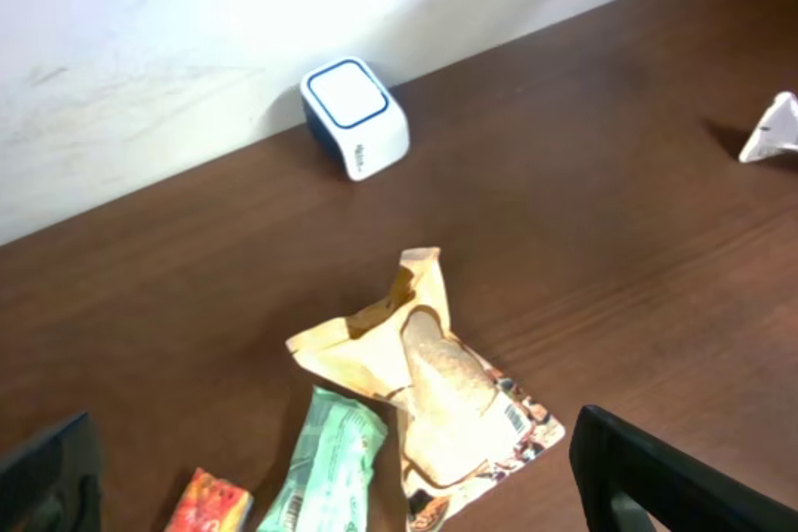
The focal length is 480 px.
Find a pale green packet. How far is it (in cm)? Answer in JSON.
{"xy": [318, 504], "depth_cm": 34.8}
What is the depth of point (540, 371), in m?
0.421
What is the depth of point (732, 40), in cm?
65.4
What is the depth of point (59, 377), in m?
0.475
